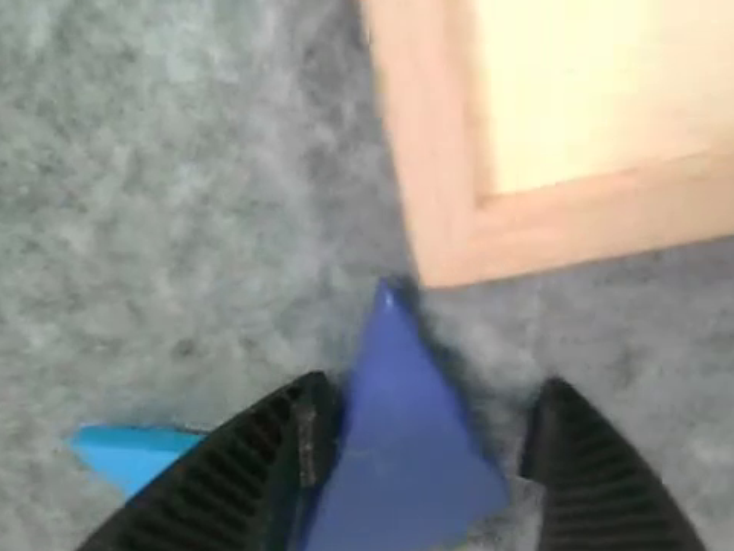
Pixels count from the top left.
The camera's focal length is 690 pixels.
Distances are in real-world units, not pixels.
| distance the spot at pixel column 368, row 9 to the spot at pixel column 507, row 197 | 3 cm. |
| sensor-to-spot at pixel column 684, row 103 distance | 10 cm. |
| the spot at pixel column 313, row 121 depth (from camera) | 10 cm. |
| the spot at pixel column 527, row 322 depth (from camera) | 12 cm. |
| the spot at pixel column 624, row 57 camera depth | 10 cm. |
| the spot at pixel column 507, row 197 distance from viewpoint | 10 cm. |
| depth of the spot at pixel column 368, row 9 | 9 cm. |
